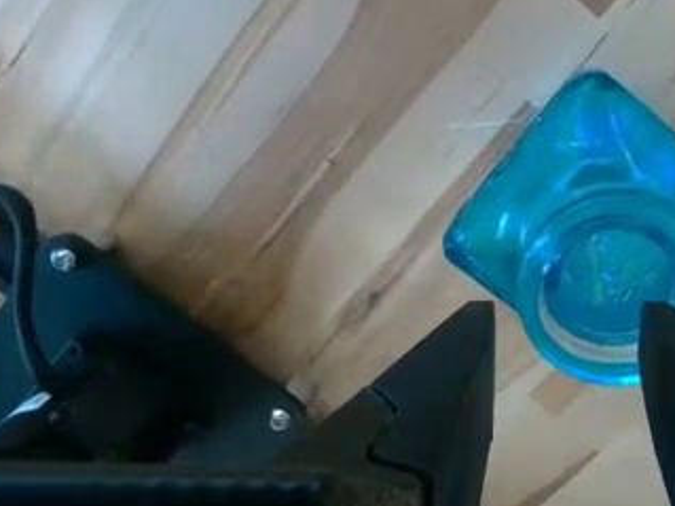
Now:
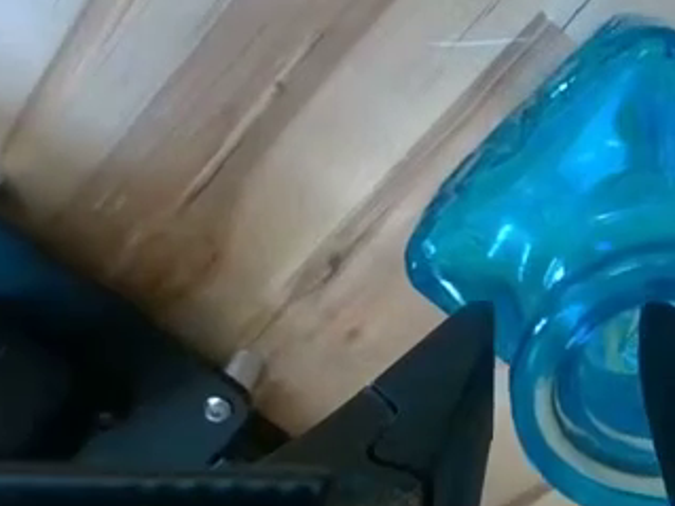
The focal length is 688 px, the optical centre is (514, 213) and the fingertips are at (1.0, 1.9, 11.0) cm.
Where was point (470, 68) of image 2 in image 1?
[477, 143]
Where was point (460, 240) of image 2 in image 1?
[479, 229]
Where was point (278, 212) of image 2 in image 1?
[329, 260]
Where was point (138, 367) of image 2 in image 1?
[217, 385]
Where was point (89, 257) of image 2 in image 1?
[179, 298]
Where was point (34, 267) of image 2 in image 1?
[139, 306]
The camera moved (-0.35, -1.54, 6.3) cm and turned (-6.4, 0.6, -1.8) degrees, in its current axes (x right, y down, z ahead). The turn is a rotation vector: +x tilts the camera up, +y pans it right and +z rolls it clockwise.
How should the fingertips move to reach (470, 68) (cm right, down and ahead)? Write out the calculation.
In image 1: (477, 143)
Lens distortion: small
Corrected for the turn = (477, 143) rotated by (6.4, -0.6, 1.8) degrees = (473, 63)
Disparity in y = 63 - 68 = -5 px, too small to triangulate
Estimated depth ≈ 20.5 cm
Right of the camera = (x - centre x) * depth / focal length = (470 - 514) * 20.5 / 688 = -1.3 cm
Down from the camera = (y - centre y) * depth / focal length = (68 - 213) * 20.5 / 688 = -4.3 cm
Offset = (right, down, depth) - fingertips = (-1.3, -4.3, 20.5) - (1.0, 1.9, 11.0) = (-2.3, -6.2, 9.5) cm
Is that point where the fingertips would close? no
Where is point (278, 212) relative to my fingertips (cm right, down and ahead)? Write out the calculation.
In image 1: (329, 260)
Lens distortion: small
Corrected for the turn = (329, 260) rotated by (6.4, -0.6, 1.8) degrees = (321, 177)
Disparity in x = 321 - 278 = 43 px
Pixels from centre = 321 - 514 = -193 px
Depth = (focal length * move right - pixels from centre * move ahead) / disparity = (688 * (-0.35) - (-193) * 6.3) / 43 = (-240.8 - (-1215.9)) / 43 = 975.1 / 43 = 22.7 cm
Right of the camera = (x - centre x) * depth / focal length = (278 - 514) * 22.7 / 688 = -7.8 cm
Down from the camera = (y - centre y) * depth / focal length = (212 - 213) * 22.7 / 688 = 0.0 cm
Offset = (right, down, depth) - fingertips = (-7.8, 0.0, 22.7) - (1.0, 1.9, 11.0) = (-8.8, -1.9, 11.7) cm
Is that point where the fingertips would close? no
